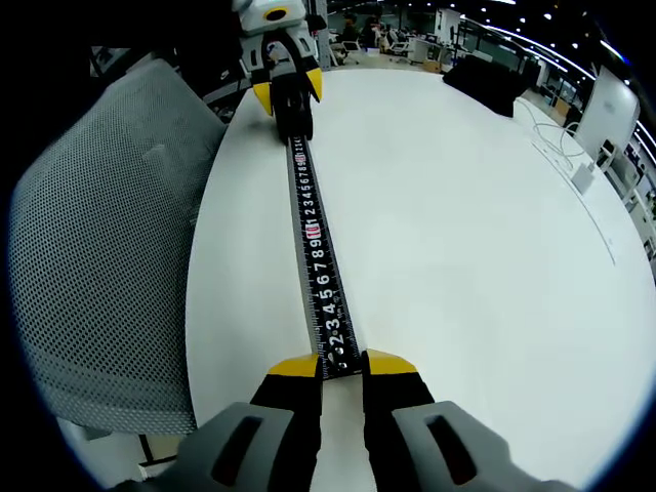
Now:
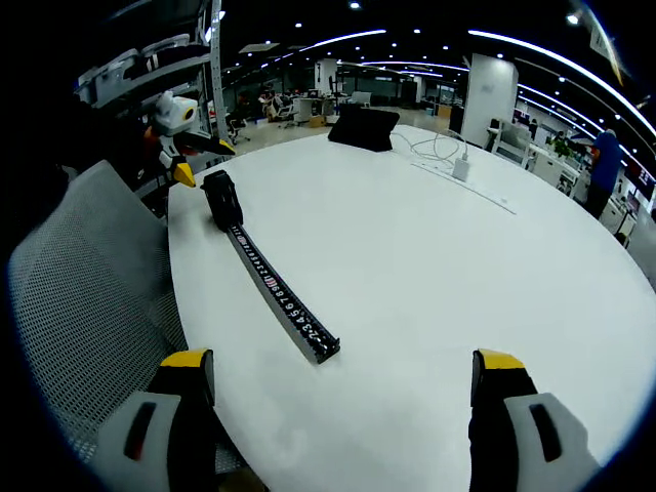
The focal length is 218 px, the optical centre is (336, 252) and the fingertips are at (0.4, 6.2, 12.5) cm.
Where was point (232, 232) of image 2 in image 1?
[292, 146]
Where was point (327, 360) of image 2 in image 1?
[338, 376]
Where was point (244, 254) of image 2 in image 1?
[293, 179]
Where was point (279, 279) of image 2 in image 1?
[325, 229]
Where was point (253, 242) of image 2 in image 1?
[313, 166]
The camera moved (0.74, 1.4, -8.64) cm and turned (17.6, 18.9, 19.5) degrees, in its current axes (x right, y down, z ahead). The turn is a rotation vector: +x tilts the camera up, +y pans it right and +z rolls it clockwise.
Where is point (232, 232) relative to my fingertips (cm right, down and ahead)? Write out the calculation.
Match in image 1: (292, 146)
Lens distortion: too large to triangulate
Depth ≈ 30.4 cm
Right of the camera ≈ -15.9 cm
Down from the camera ≈ -3.0 cm
Offset = (right, down, depth) - fingertips = (-15.9, -3.0, 30.4) - (0.4, 6.2, 12.5) = (-16.3, -9.2, 17.9) cm
Between the fingers? no
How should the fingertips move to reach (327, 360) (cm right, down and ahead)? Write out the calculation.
Match in image 1: (338, 376)
Lens distortion: significant, but it mostly cancels in the depth
With the camera's turn undone = (338, 376) rotated by (-17.6, -18.9, -19.5) degrees = (324, 494)
Disparity in y = 494 - 360 = 134 px
Pixels from centre = 494 - 252 = 242 px
Depth = (focal length × move down - pixels from centre × move ahead) / disparity = (218 × 1.4 - 242 × (-8.64)) / 134 = (305.2 - (-2090.88)) / 134 = 2396.08 / 134 = 17.9 cm
Right of the camera ≈ -0.8 cm
Down from the camera ≈ 9.7 cm
Offset = (right, down, depth) - fingertips = (-0.8, 9.7, 17.9) - (0.4, 6.2, 12.5) = (-1.2, 3.5, 5.4) cm
Between the fingers? no
